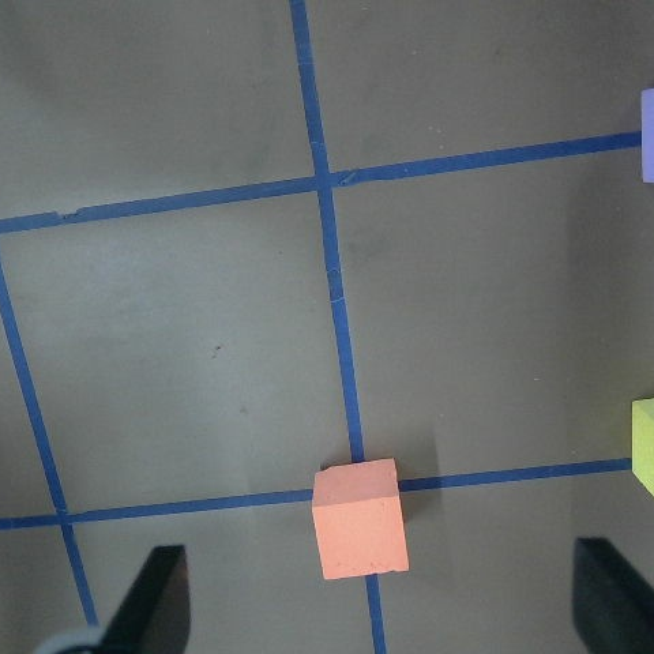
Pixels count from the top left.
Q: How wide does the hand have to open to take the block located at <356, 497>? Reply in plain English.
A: Maybe 60mm.
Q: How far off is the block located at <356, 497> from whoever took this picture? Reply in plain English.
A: That's 441mm.
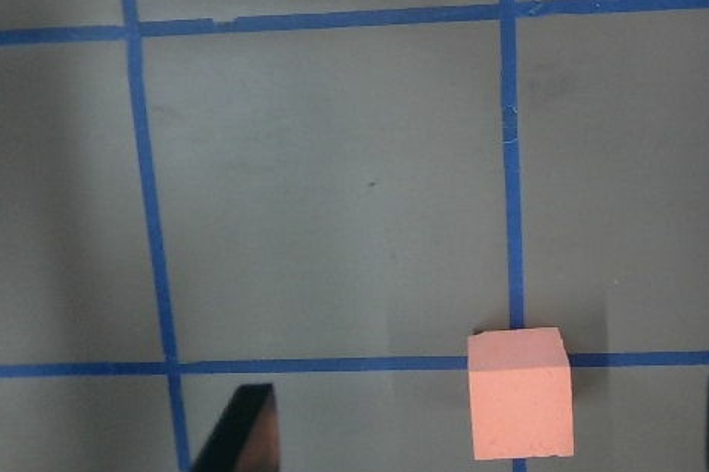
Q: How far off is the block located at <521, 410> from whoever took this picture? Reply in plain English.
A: That's 431mm.
